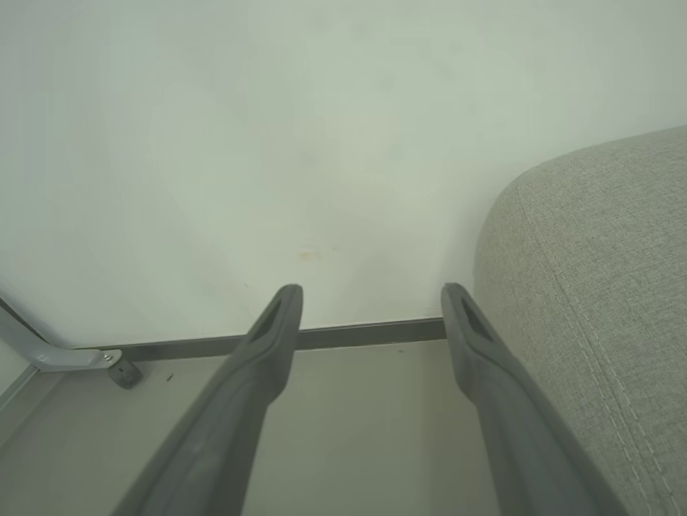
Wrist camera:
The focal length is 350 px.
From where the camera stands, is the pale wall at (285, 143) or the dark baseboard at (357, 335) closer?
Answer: The pale wall
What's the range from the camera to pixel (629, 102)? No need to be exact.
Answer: Approximately 32 centimeters
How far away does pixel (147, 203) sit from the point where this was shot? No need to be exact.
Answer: Approximately 53 centimeters
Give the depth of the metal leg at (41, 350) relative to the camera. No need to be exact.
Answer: Approximately 76 centimeters
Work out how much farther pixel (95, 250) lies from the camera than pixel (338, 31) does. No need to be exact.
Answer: Approximately 26 centimeters
